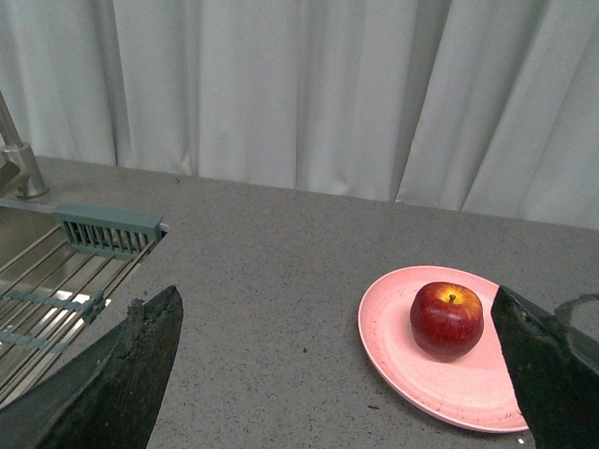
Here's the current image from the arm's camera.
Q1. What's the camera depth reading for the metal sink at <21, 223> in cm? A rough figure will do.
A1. 68 centimeters.

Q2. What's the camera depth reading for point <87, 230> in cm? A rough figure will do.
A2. 66 centimeters.

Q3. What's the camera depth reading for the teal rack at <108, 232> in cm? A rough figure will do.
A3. 66 centimeters.

